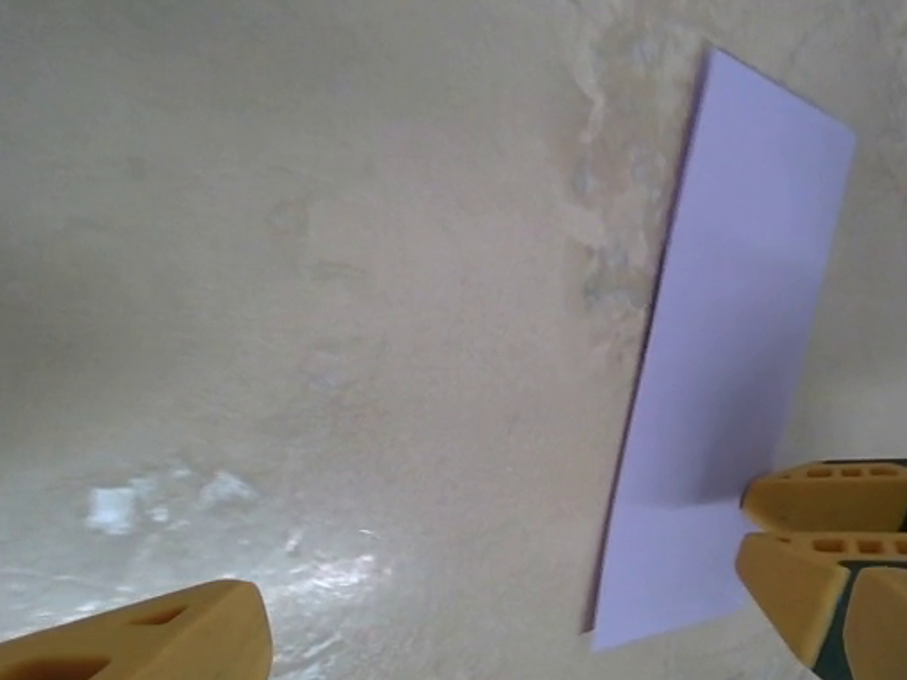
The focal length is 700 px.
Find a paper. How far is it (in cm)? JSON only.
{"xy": [768, 156], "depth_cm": 25.3}
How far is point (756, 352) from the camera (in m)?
0.276
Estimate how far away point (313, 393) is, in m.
0.148
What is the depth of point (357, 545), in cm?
16.4
